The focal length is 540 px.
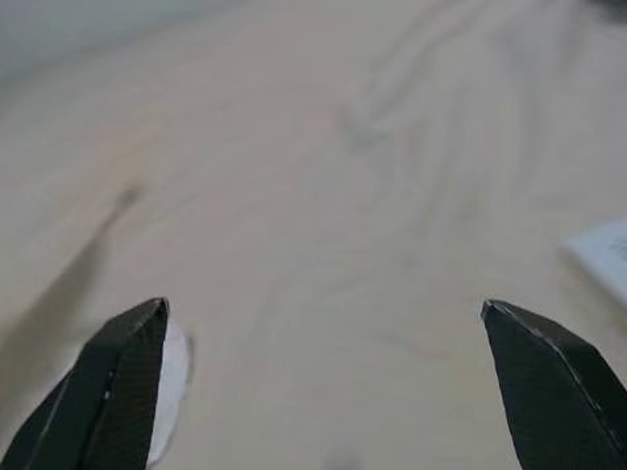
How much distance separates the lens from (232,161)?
0.45 m

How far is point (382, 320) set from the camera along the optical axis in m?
0.26

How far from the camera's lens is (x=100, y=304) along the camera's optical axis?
36.3 cm

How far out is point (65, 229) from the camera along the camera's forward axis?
1.569ft

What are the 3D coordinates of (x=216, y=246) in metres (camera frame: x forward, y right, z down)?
(0.369, -0.068, 0.008)

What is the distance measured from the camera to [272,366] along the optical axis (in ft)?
0.85

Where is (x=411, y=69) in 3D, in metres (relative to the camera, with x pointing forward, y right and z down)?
(0.465, 0.083, -0.142)

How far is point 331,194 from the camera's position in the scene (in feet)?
1.19

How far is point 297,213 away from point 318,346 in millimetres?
125

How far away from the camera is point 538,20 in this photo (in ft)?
1.49

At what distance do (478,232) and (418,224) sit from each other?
1.44 inches

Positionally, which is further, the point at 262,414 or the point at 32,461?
the point at 262,414

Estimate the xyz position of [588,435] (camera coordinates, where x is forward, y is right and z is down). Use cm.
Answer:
(7.5, 3.8, 2.8)

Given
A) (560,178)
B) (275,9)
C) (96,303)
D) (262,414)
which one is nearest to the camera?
(262,414)

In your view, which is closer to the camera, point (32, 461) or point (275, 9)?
point (32, 461)

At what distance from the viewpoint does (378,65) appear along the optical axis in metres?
0.49

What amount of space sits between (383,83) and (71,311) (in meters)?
0.31

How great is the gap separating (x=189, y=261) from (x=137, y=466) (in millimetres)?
293

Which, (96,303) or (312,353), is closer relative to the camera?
(312,353)

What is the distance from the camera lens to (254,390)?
250mm

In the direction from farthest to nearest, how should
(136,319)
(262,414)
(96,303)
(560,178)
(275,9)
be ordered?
(275,9)
(96,303)
(560,178)
(262,414)
(136,319)

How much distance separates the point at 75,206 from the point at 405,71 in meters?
0.33

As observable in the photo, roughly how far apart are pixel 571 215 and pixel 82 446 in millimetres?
252
